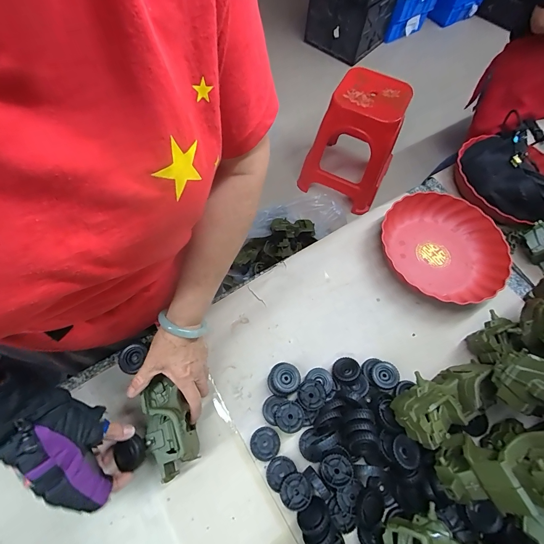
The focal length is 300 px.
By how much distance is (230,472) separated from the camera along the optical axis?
440 mm

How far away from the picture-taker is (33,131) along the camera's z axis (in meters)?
0.14

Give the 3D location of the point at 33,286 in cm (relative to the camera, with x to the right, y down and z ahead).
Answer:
(-14.0, 0.9, 17.7)

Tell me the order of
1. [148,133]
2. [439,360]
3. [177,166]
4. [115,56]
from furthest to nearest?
[439,360]
[177,166]
[148,133]
[115,56]

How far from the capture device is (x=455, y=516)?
0.42m

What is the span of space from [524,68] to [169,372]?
1.14 m

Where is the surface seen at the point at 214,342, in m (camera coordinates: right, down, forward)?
(-0.099, 0.121, 0.518)

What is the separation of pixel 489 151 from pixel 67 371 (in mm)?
913

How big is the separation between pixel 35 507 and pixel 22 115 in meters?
0.52

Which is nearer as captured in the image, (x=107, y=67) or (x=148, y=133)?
(x=107, y=67)

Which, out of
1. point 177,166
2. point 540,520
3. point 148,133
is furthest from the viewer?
point 540,520

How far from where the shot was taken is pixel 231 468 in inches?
17.41

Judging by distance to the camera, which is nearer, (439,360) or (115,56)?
(115,56)

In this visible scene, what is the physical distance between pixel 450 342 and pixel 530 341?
0.397 feet

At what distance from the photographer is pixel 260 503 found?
1.403 ft

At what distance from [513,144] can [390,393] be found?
614 millimetres

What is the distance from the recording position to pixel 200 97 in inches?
7.67

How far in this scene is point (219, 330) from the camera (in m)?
0.53

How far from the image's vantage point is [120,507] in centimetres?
41.2

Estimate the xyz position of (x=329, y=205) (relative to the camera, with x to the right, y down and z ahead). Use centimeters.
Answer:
(26.1, -30.3, 137.0)

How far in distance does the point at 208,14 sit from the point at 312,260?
46.3cm

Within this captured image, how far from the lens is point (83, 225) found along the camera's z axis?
0.595 ft

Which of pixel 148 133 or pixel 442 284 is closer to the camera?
pixel 148 133
